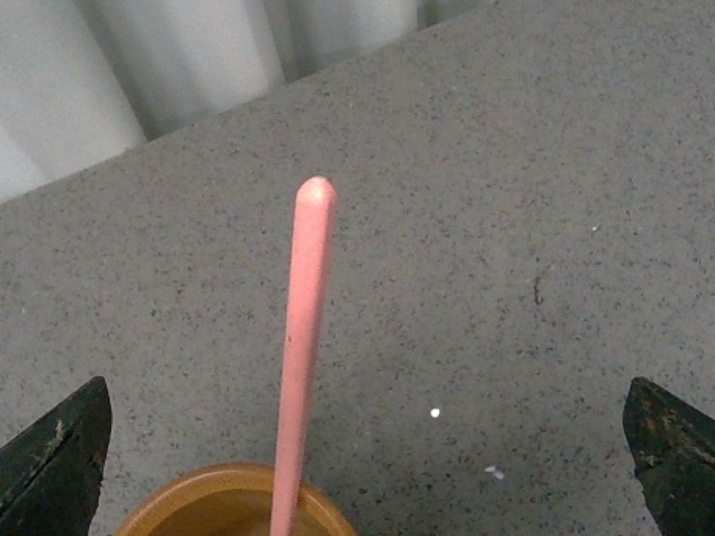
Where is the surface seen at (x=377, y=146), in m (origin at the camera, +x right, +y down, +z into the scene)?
(0.012, -0.078, 0.402)

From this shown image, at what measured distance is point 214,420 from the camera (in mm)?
319

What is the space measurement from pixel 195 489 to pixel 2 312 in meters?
0.255

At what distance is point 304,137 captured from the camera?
412mm

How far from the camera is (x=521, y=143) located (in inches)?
15.39

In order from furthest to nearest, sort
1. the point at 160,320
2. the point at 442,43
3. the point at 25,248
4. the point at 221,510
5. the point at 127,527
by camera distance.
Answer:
the point at 442,43 > the point at 25,248 > the point at 160,320 > the point at 221,510 > the point at 127,527

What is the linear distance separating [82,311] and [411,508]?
0.218m

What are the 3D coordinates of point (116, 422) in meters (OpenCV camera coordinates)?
(-0.128, 0.082, 0.324)

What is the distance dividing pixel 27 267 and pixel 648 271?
36.4 centimetres

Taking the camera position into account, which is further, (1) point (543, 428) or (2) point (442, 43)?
(2) point (442, 43)

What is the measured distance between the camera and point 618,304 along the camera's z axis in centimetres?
33.1

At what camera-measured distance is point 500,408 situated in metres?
0.310

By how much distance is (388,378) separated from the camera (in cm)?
32.3

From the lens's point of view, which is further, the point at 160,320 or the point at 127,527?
the point at 160,320

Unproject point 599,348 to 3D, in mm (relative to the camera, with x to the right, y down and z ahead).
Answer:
(119, 40, 320)

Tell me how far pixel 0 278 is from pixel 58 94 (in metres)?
0.122

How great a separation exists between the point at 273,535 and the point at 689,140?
1.096ft

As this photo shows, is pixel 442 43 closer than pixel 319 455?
No

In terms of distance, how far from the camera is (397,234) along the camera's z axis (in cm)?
36.6

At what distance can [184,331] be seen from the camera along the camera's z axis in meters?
0.348

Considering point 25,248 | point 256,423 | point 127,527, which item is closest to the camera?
point 127,527

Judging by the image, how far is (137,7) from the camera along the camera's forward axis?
38.3 centimetres

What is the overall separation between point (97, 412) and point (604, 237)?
12.39 inches
